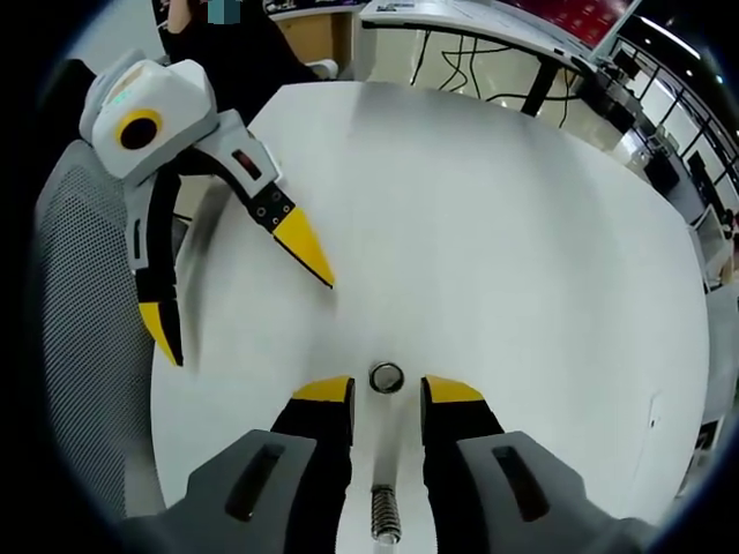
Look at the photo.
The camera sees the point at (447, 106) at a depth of 27cm.
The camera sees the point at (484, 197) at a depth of 21cm.
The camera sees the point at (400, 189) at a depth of 21cm.
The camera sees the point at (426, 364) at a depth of 15cm.
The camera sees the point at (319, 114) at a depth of 25cm.
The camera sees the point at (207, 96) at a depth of 9cm.
